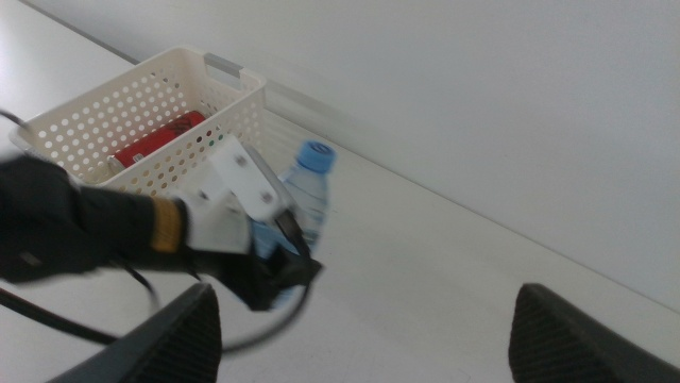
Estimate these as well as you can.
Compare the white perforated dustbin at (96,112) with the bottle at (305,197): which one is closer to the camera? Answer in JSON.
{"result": "bottle"}
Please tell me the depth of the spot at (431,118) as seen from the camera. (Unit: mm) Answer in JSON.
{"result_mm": 610}
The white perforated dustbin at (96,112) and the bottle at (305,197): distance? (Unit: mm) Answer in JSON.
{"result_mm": 386}
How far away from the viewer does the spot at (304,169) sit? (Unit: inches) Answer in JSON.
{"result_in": 15.9}
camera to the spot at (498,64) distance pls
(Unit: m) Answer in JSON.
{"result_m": 0.501}
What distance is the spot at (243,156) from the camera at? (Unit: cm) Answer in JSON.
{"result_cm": 33.7}
